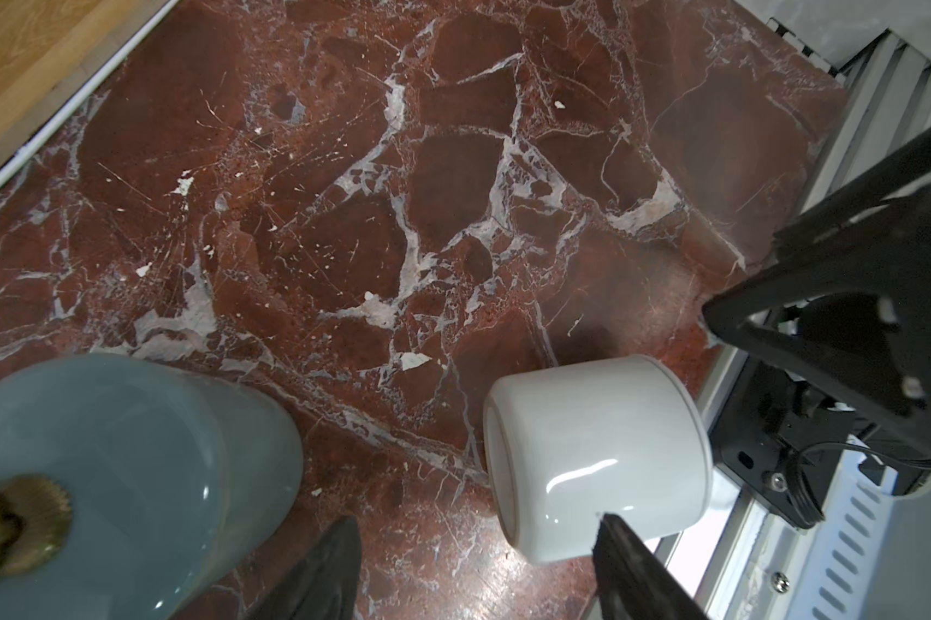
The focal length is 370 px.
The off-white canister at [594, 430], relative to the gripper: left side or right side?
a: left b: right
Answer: b: right
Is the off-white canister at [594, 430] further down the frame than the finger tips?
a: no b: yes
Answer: a: no
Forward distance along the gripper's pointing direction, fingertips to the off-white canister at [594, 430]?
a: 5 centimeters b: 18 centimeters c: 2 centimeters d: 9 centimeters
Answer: a: 5 centimeters
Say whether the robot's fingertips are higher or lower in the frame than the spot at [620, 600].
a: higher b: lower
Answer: a: higher
